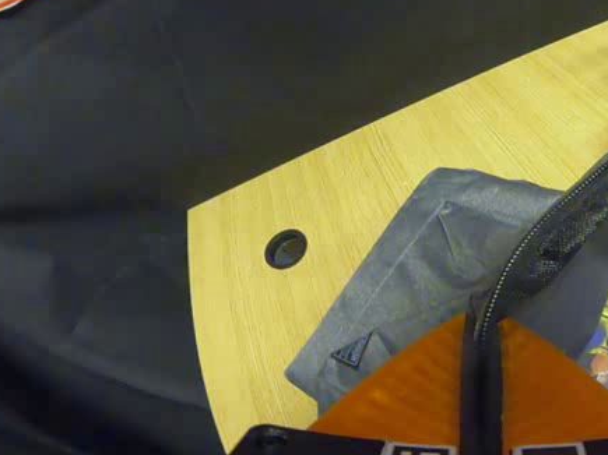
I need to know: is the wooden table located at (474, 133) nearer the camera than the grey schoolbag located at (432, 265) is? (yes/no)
no
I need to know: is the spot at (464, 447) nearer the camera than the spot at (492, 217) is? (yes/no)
yes
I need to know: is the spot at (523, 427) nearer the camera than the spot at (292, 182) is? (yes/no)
yes
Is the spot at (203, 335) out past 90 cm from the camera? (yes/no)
no
